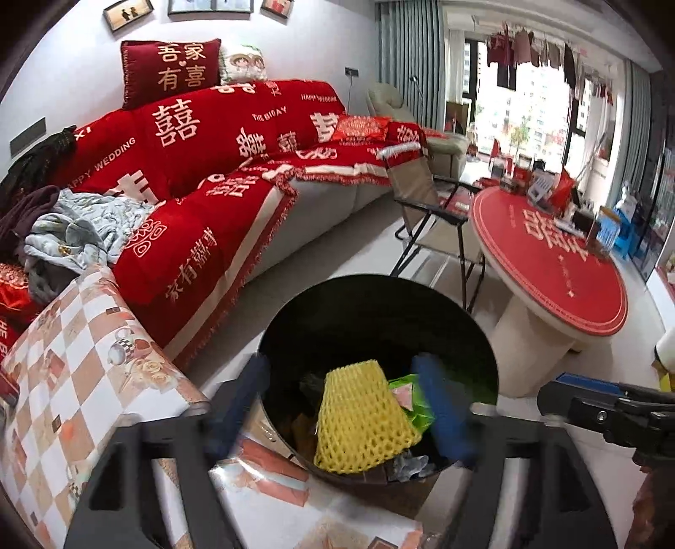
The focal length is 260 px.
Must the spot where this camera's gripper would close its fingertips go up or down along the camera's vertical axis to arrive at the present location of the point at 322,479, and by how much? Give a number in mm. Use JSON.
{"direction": "down", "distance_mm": 111}

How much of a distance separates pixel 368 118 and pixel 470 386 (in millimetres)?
1989

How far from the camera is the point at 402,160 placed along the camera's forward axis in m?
0.94

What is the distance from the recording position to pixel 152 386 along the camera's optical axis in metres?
0.20

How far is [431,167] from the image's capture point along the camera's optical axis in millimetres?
1969

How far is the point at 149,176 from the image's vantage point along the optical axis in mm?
867

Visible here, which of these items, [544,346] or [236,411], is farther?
[544,346]

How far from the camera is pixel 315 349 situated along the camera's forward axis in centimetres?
30.7

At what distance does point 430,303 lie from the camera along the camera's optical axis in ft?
0.90

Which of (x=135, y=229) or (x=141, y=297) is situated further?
(x=135, y=229)

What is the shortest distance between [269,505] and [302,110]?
193.4cm

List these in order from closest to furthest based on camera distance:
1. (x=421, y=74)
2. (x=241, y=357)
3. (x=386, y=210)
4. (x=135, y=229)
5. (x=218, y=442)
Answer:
(x=218, y=442) < (x=135, y=229) < (x=241, y=357) < (x=386, y=210) < (x=421, y=74)

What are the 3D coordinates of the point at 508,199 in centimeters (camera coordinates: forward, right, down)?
(93.5, 75.3, -39.9)

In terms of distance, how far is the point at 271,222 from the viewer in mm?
891

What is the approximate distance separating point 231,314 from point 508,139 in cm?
465.8

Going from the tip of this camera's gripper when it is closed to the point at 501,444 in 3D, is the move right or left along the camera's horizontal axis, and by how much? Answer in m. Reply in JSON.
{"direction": "right", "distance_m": 0.047}

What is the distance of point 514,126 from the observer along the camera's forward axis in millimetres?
2937

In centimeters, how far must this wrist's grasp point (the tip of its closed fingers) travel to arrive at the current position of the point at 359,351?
21.9

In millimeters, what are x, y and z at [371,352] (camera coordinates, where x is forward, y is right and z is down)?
(343, 42, 86)

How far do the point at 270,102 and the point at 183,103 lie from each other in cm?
57.9

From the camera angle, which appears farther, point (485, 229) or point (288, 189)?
point (288, 189)

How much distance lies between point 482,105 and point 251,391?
4920 millimetres

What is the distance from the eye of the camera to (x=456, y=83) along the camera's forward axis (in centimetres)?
277.8

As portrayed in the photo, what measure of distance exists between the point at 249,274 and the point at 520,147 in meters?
4.57

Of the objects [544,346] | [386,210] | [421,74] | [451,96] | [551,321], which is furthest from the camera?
[451,96]

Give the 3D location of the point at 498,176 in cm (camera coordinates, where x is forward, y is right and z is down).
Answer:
(127.8, 97.6, -69.1)

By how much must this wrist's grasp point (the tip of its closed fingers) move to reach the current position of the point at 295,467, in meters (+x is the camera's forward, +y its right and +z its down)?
(0.039, -0.034, 0.106)
